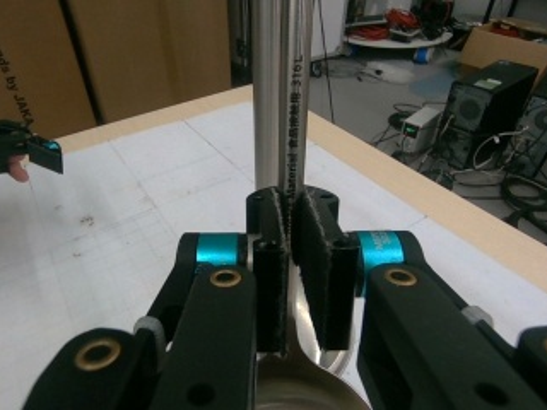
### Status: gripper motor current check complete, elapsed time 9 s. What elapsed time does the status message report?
9 s

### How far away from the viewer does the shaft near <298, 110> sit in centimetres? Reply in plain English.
9.6cm.

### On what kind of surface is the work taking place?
The work is taking place on a table with a white top and a light wood-coloured border.

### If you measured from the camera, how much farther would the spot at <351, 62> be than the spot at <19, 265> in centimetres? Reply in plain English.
My estimate is 230.2cm.

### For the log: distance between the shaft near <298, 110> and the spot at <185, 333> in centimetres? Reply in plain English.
That's roughly 6.3cm.

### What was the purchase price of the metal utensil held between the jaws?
The price of the utensil cannot be determined from the photograph.

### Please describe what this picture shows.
The picture shows a black gripper with blue accents holding a shiny metal utensil upright over a white-topped table, with cardboard, cables and black electronic equipment in the background.

